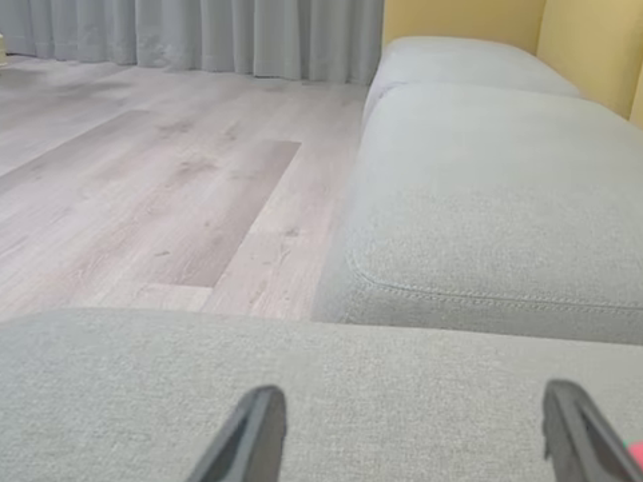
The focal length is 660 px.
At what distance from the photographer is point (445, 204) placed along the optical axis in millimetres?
729

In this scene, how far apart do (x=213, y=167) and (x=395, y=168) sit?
4.371 feet

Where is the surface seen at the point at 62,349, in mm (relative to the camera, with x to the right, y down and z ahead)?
(-158, 68, 417)

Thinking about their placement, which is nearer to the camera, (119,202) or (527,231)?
(527,231)

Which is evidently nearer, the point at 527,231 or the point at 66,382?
the point at 66,382

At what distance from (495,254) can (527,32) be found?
2349 mm

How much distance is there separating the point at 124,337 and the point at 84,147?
1997mm

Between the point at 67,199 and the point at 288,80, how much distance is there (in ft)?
6.95

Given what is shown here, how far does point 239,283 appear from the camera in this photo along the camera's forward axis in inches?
54.16

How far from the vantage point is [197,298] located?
1310 millimetres

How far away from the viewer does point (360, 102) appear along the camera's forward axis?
326.5cm

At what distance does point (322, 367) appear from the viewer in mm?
387

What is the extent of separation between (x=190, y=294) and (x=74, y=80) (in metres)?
2.37

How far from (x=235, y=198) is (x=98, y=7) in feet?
8.03

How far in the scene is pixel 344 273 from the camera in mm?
655

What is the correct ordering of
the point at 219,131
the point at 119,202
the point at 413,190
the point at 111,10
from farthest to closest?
the point at 111,10 > the point at 219,131 > the point at 119,202 > the point at 413,190

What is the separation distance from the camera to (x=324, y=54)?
379.8cm

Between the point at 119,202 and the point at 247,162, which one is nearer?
the point at 119,202

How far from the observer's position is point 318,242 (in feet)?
5.30

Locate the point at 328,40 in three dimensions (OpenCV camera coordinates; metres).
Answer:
(0.053, -1.072, 3.772)

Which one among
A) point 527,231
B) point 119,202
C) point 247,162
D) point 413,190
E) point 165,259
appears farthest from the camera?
point 247,162

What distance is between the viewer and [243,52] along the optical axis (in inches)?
150.72

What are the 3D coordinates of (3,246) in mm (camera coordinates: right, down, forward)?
(-678, 18, 1510)
